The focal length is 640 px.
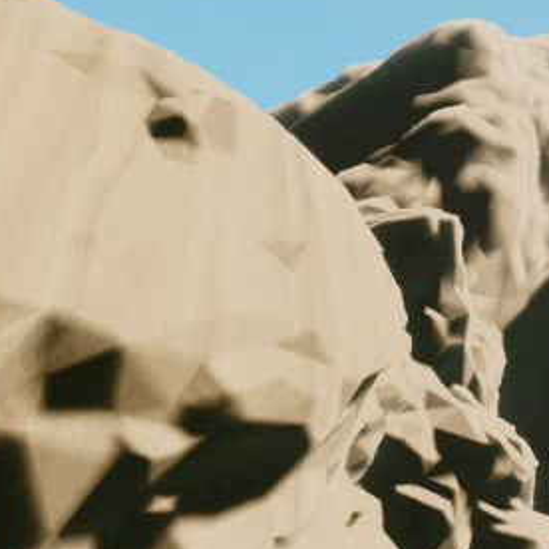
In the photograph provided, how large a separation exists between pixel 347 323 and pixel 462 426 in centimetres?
820

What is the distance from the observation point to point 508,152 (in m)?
25.2

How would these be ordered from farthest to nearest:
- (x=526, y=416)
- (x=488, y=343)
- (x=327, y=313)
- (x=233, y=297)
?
(x=526, y=416) → (x=488, y=343) → (x=327, y=313) → (x=233, y=297)

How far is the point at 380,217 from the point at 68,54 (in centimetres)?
957

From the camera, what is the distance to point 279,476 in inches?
300

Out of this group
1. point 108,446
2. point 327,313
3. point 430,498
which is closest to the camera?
point 108,446

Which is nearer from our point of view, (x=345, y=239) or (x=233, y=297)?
(x=233, y=297)

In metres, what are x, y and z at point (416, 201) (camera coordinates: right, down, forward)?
(5.08, -2.54, 23.00)

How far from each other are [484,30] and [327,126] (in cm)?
822

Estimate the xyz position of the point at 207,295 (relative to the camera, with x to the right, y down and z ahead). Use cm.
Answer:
(-70, 23, 669)

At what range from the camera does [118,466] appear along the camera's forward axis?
235 inches

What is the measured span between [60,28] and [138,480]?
24.0ft

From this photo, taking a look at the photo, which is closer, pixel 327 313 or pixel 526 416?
pixel 327 313

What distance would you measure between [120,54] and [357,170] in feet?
48.0

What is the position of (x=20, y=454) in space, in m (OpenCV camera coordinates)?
(-2.18, 1.56, 5.36)

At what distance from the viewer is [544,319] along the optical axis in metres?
27.5

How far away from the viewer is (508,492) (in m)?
15.9

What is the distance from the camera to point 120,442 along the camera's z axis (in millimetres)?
5941

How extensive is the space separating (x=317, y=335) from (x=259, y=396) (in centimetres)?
127

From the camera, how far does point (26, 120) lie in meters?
8.27

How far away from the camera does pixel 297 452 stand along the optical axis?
7.64 metres

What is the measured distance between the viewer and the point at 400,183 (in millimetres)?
23323

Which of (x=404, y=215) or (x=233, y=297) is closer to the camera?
(x=233, y=297)
